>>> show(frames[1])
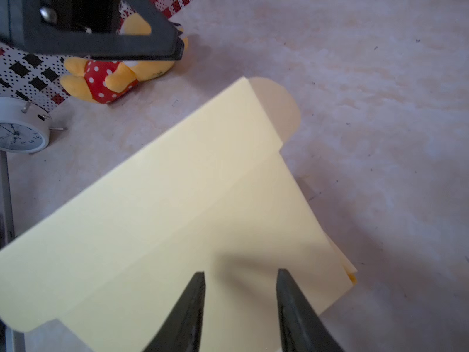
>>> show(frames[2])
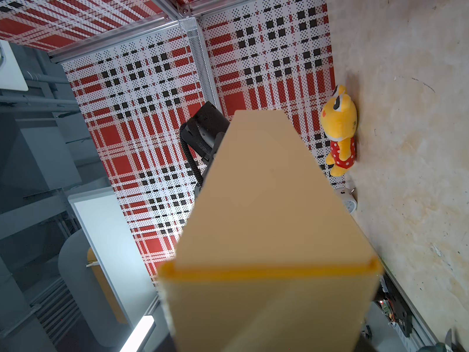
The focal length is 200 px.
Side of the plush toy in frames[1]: left.
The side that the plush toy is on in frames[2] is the right.
